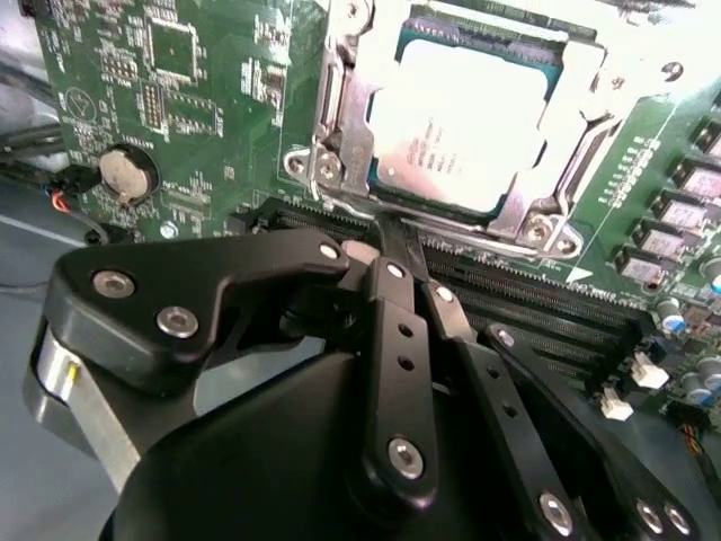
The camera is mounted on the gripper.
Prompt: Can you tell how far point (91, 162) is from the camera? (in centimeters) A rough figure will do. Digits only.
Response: 18

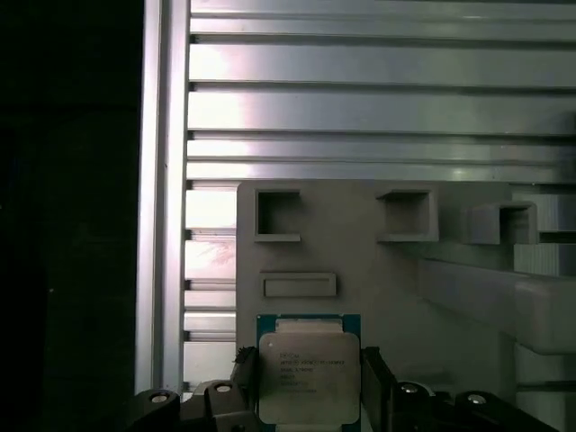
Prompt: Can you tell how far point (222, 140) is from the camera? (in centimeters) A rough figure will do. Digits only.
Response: 29

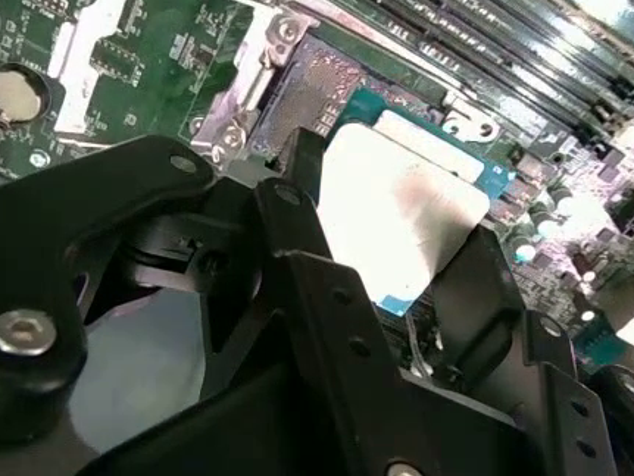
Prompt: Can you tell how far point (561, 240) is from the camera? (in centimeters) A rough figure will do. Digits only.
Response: 25

